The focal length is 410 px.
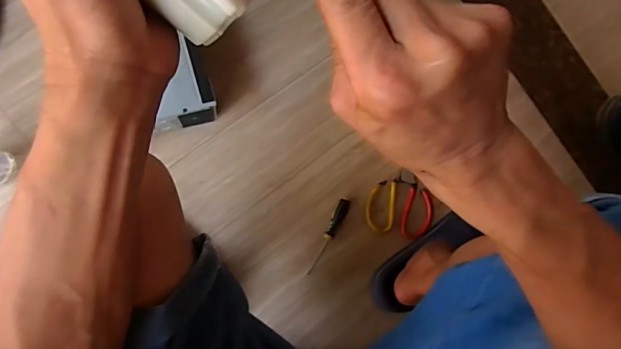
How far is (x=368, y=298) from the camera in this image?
0.751m

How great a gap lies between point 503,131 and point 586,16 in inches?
31.98

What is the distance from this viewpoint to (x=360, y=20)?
7.12 inches

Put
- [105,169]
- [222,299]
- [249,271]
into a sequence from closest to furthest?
[105,169], [222,299], [249,271]

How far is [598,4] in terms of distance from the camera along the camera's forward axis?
2.748 feet

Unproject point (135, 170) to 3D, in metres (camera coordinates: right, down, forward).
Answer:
(-0.097, -0.002, 0.230)

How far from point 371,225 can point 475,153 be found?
55.9 centimetres

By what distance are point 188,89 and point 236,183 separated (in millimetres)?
191

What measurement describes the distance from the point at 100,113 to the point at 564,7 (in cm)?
93.1

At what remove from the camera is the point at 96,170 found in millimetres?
207

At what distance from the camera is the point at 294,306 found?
0.729 metres

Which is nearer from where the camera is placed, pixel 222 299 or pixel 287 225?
pixel 222 299

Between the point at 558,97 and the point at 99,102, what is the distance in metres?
0.874

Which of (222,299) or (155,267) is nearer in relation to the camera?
(155,267)

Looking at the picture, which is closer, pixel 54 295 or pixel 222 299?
pixel 54 295

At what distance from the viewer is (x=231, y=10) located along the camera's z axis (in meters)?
0.186

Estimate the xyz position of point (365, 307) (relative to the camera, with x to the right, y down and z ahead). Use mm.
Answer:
(100, 242, 752)

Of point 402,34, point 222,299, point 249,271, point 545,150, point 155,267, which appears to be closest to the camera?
point 402,34

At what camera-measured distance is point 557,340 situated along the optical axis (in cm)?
26.2

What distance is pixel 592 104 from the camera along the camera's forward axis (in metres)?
0.817

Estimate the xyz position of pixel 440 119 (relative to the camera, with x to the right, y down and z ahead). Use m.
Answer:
(0.061, -0.026, 0.195)

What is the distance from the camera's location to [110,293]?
9.35 inches

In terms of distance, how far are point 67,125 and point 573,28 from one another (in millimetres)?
948
